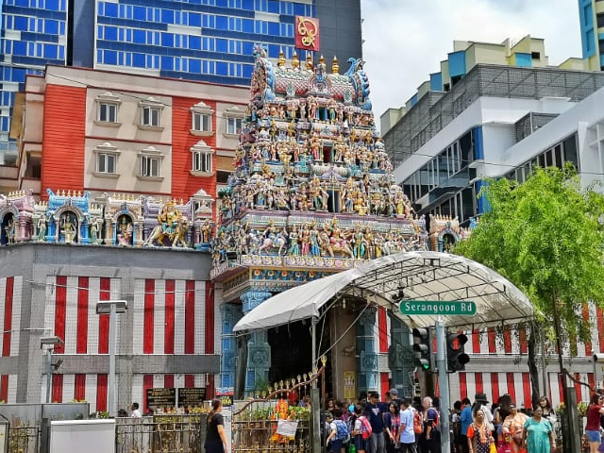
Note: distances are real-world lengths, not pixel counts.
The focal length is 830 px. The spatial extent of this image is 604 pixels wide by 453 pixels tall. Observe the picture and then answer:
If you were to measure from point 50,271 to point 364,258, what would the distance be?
12566 millimetres

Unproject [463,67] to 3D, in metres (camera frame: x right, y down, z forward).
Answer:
(12.78, -12.55, 66.05)

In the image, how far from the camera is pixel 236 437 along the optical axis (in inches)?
800

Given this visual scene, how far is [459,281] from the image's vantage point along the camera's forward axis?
25.5 metres

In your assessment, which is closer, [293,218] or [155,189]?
[293,218]

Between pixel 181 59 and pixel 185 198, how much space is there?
92.6ft

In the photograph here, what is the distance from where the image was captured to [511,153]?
52.0 meters

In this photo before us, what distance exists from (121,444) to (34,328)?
14550 mm

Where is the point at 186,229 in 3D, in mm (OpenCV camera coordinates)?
(-4958, 142, 35668)

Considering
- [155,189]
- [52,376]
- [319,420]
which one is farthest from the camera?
[155,189]

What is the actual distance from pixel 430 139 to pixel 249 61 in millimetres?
21859

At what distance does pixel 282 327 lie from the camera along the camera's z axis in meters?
35.7

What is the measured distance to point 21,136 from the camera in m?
52.0

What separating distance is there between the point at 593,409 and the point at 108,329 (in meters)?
20.1

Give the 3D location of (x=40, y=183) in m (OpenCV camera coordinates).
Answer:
(-15.10, -2.48, 47.91)

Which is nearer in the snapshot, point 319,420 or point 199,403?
point 319,420

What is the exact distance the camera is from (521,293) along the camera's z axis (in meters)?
22.9

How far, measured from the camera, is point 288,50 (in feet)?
246

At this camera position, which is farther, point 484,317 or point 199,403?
point 199,403

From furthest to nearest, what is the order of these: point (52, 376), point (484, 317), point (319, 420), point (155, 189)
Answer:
1. point (155, 189)
2. point (52, 376)
3. point (484, 317)
4. point (319, 420)

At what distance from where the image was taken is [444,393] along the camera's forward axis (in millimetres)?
17335

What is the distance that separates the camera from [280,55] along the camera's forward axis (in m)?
37.9

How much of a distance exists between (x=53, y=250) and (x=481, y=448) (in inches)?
835
